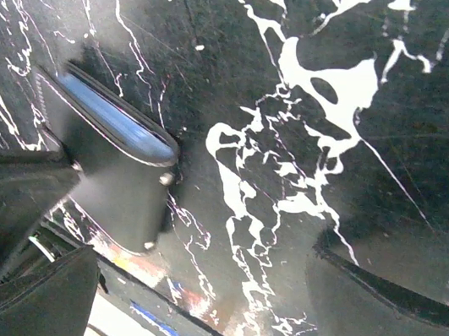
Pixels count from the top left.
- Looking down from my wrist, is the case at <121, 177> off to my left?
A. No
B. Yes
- B. Yes
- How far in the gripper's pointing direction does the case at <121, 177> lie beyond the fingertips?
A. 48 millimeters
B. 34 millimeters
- A. 48 millimeters
